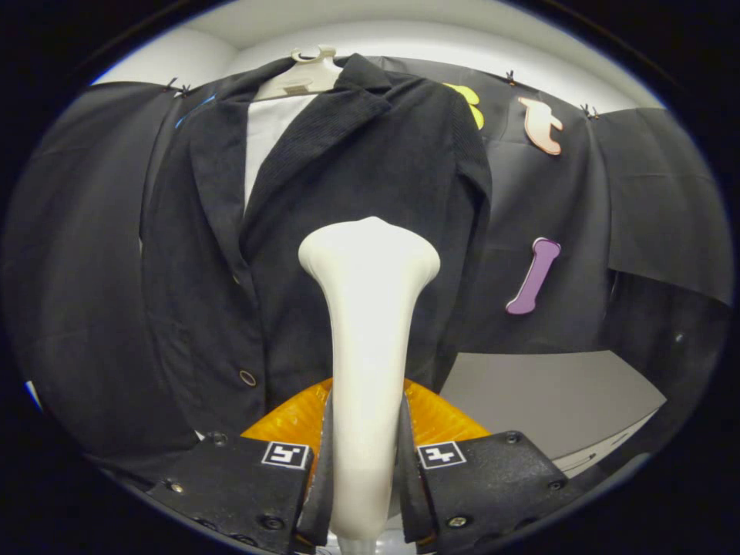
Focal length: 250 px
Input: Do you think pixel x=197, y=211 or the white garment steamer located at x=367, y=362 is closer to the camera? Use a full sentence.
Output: Measured from the camera, the closer of pixel x=197, y=211 and the white garment steamer located at x=367, y=362 is the white garment steamer located at x=367, y=362.
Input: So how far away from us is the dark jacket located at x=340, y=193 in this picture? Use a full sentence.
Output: From where the picture was taken, the dark jacket located at x=340, y=193 is about 19.9 centimeters away.
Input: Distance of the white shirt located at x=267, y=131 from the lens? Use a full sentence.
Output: The white shirt located at x=267, y=131 sits 18.8 centimeters from the camera.
